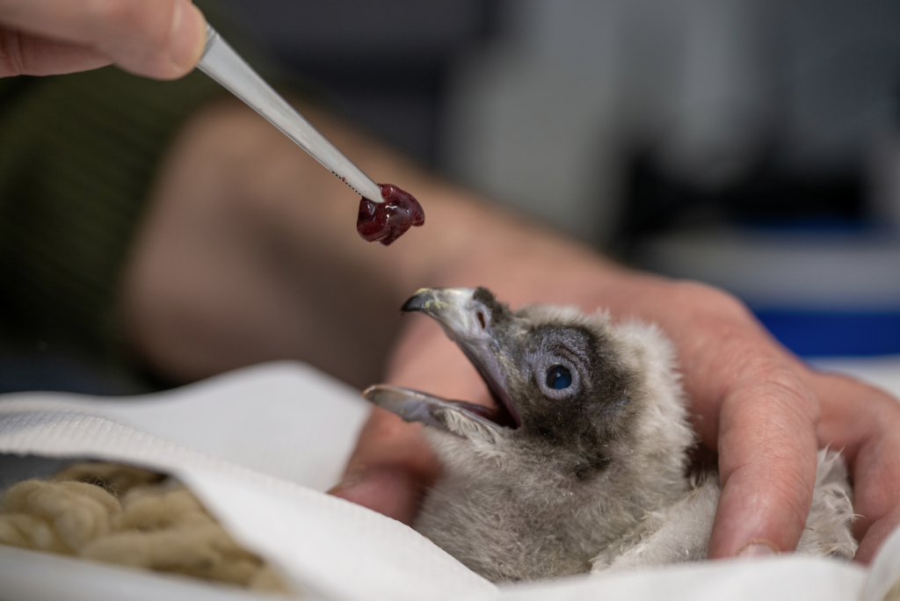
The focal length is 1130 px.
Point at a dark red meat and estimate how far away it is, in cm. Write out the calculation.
Pixel: (388, 215)
Edge pixels: (357, 229), (417, 201)
Apparent size = sqrt((417 - 357)^2 + (229 - 201)^2) = 66 px
True size ≈ 1.4 cm
Distance = focal length * true size / apparent size = 1130 * 1.4 / 66 = 24.0 cm
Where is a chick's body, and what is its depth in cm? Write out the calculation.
Pixel: (571, 447)
Edge pixels: (370, 389), (849, 555)
Apparent size = sqrt((849 - 370)^2 + (555 - 389)^2) = 507 px
True size ≈ 10.9 cm
Distance = focal length * true size / apparent size = 1130 * 10.9 / 507 = 24.3 cm
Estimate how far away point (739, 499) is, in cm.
20.9
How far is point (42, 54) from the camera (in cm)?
20.9
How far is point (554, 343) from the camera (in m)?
0.244
